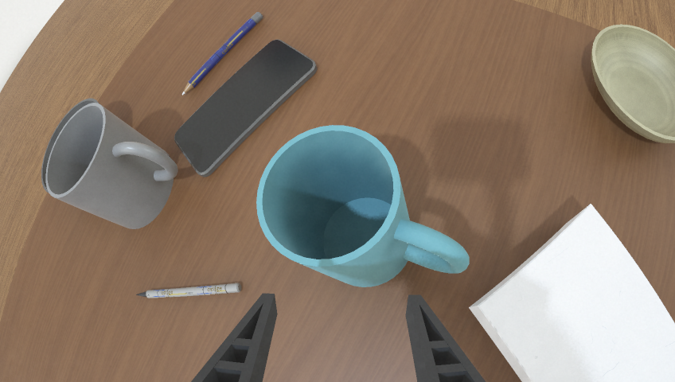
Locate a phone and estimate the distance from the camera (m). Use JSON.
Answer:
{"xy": [242, 105], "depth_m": 0.306}

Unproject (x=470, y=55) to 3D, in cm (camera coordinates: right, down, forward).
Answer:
(11.6, -11.8, 27.3)

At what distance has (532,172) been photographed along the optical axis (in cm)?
22.6

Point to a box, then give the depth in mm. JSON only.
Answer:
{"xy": [580, 312], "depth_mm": 149}

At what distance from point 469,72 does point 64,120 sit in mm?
463

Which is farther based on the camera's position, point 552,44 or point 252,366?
point 552,44

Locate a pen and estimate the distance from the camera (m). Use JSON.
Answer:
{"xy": [193, 290], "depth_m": 0.255}

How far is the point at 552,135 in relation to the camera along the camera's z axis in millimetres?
230

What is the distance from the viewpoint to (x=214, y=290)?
0.822 ft

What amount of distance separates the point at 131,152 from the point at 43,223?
0.285 meters

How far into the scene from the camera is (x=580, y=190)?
21.1 cm

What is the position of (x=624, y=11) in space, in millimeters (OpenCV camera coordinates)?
(1184, -740, 963)

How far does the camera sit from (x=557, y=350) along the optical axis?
0.146 metres

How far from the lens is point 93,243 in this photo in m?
0.314

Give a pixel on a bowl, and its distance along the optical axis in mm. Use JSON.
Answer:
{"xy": [637, 79], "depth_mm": 219}

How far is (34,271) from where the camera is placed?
33.3 cm

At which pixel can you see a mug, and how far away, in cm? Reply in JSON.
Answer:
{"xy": [345, 209], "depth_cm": 24.9}

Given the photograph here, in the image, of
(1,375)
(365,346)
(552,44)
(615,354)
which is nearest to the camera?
(615,354)

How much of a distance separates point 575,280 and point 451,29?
238mm

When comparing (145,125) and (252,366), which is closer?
(252,366)

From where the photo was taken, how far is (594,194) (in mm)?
207

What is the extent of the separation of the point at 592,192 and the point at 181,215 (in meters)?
0.336
